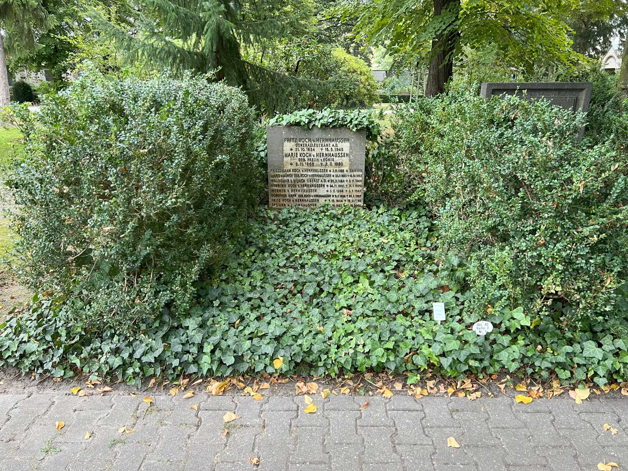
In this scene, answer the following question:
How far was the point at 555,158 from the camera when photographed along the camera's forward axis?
121 inches

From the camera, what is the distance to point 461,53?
878 cm

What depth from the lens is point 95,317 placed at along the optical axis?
10.4 feet

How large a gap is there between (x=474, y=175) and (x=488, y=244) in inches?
23.2

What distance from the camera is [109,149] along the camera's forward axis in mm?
3094

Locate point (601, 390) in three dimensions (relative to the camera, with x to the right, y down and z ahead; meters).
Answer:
(2.02, 1.09, 2.95)

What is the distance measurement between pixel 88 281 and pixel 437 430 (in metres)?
2.76

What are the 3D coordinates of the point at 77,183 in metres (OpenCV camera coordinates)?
(-1.78, -0.39, 3.15)

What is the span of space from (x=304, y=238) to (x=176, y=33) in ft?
19.3

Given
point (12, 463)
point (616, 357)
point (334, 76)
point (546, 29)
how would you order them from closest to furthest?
1. point (12, 463)
2. point (616, 357)
3. point (546, 29)
4. point (334, 76)

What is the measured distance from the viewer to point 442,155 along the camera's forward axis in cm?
477

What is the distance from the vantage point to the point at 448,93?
23.8ft

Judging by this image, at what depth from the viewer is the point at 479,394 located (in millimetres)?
2932

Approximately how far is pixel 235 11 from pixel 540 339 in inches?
329

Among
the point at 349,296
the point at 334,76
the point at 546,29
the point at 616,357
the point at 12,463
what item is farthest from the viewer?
the point at 334,76

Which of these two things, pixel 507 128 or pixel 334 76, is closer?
pixel 507 128

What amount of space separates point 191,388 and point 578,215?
300 centimetres

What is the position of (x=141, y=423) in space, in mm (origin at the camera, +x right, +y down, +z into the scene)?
(-1107, 1209, 2691)

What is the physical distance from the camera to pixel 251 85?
927cm

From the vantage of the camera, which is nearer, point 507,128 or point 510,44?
point 507,128

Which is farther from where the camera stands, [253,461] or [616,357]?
[616,357]

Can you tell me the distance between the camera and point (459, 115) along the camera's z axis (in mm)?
4551

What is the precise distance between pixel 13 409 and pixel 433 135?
4.92m
